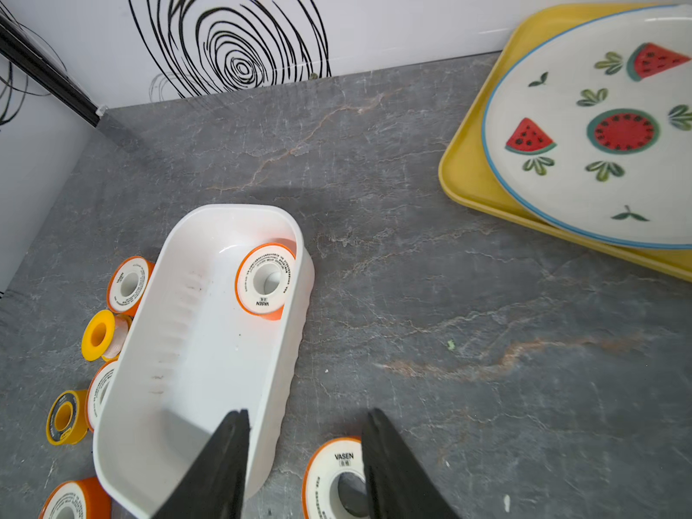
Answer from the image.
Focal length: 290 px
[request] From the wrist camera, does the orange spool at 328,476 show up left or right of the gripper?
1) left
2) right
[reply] 2)
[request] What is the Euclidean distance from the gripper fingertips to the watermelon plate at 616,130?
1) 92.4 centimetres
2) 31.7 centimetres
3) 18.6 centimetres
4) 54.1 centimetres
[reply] 2)
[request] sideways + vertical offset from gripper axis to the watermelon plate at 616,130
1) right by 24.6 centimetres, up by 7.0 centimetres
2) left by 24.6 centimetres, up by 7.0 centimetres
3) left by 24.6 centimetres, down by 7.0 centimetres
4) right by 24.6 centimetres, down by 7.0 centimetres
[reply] 1)
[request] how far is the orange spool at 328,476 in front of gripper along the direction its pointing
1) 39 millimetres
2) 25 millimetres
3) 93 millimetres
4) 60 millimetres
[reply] 4)
